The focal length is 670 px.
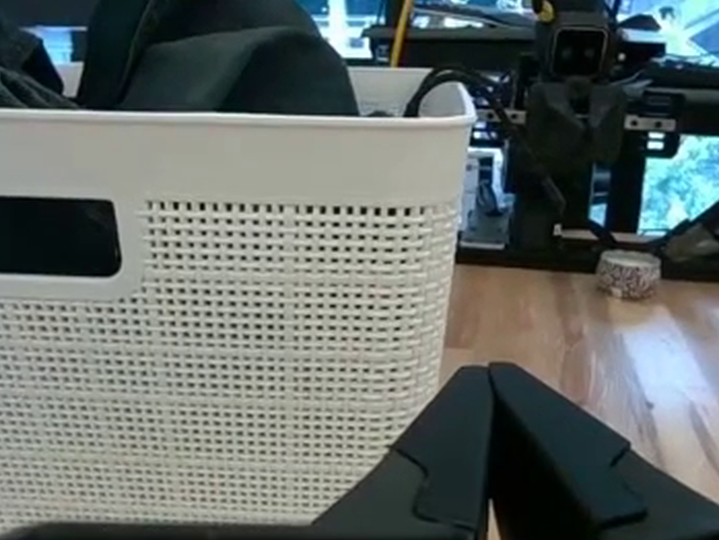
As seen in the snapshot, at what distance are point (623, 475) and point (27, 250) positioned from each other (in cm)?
21.4

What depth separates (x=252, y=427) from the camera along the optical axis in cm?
23.7

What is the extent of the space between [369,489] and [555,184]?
2.303ft

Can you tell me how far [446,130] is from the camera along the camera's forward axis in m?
0.19

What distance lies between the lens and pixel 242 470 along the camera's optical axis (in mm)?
246

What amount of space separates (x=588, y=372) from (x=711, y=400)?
0.09 m

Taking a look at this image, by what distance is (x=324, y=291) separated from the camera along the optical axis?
0.685ft

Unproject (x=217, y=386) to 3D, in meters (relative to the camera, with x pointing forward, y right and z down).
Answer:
(0.231, -0.048, 0.040)

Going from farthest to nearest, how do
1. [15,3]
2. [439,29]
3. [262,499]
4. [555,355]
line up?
[15,3] > [439,29] > [555,355] > [262,499]

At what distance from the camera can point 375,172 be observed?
7.49 inches

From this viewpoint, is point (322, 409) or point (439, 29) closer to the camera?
point (322, 409)

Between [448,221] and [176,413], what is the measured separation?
4.61 inches

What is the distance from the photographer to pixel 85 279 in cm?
21.6

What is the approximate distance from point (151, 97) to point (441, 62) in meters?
0.85

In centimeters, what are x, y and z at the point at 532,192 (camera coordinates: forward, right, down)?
(73.2, 19.4, -8.6)

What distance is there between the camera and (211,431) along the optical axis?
24.0cm

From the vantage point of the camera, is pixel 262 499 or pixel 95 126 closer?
pixel 95 126

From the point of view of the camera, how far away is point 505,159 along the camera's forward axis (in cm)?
73.2

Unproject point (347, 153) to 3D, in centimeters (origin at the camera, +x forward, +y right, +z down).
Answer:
(18.9, -0.3, -3.3)

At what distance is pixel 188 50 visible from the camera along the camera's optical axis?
15.40 inches

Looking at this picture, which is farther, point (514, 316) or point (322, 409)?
point (514, 316)

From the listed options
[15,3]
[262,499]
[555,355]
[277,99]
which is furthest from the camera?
[15,3]

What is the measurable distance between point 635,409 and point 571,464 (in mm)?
444
